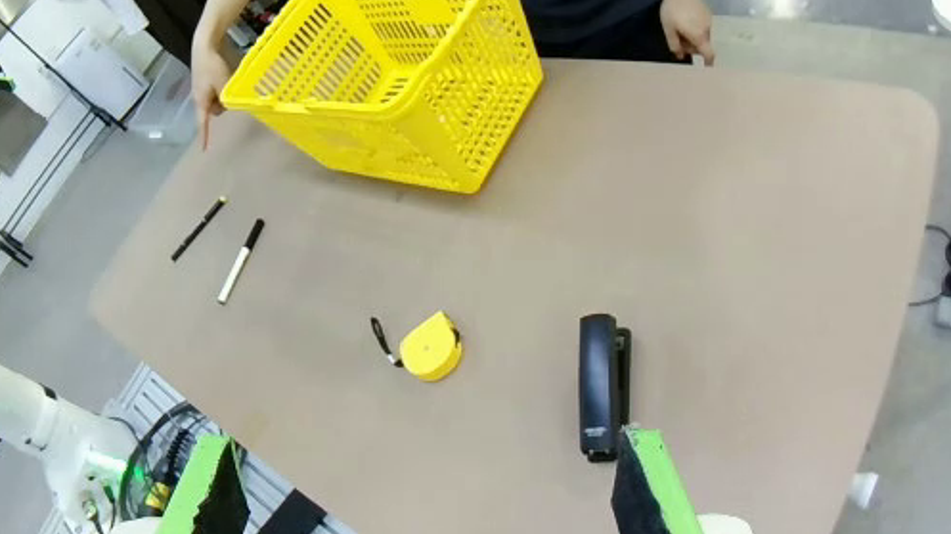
Which object has the greater depth, the black cap located at <257, 232> or the small yellow tape measure located at <429, 347>? black cap
How long is it, the black stapler located at <601, 383>? Measure in cm. 11.8
